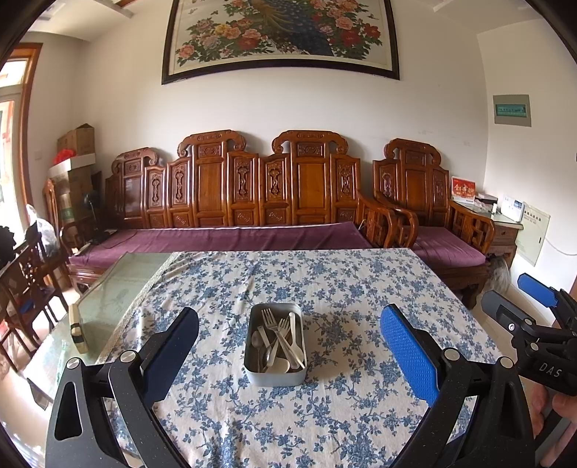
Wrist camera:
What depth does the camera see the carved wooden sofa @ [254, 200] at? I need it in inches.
around 60.0 inches
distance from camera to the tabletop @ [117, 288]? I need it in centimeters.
around 64.6 centimeters
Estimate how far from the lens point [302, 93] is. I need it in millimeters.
around 1372 millimeters
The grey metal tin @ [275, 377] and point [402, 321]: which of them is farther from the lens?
the grey metal tin @ [275, 377]
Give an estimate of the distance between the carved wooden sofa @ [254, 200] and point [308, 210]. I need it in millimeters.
around 377 millimeters
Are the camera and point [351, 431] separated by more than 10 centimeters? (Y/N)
Y
